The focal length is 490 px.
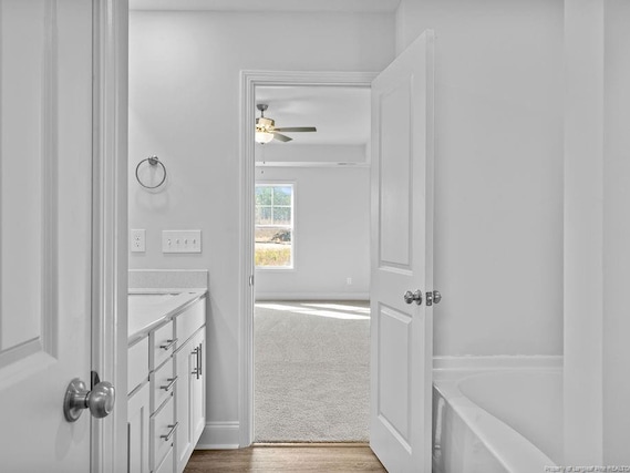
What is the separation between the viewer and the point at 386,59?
9.03ft

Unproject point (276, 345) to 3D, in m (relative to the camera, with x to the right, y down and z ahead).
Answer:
(-0.40, 1.13, 5.05)

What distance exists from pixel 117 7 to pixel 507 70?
213cm

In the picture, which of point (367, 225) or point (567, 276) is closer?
point (567, 276)

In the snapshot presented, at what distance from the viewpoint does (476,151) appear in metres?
2.53

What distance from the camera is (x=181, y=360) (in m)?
2.11

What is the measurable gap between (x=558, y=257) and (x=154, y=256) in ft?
7.19

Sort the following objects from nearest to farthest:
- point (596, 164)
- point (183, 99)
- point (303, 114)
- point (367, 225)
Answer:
point (596, 164) → point (183, 99) → point (303, 114) → point (367, 225)

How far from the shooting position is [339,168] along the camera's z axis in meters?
8.47

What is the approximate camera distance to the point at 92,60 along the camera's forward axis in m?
0.90

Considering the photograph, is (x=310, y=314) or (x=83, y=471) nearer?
(x=83, y=471)

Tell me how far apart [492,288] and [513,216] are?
15.4 inches

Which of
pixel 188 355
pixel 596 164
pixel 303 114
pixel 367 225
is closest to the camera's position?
pixel 596 164

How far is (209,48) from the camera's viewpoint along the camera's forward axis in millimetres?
2721

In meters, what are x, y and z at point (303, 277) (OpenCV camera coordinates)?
(-0.20, 0.73, 8.59)

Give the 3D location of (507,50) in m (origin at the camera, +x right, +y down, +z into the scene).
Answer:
(1.00, -0.97, 2.54)

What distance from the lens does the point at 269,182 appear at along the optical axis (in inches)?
332

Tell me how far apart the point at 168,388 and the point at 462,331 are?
1478 mm

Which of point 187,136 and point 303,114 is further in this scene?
point 303,114

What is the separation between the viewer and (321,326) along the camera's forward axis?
6.07 m

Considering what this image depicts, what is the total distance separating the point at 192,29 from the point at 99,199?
7.02 feet

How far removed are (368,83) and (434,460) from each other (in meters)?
1.94

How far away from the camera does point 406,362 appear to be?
85.3 inches
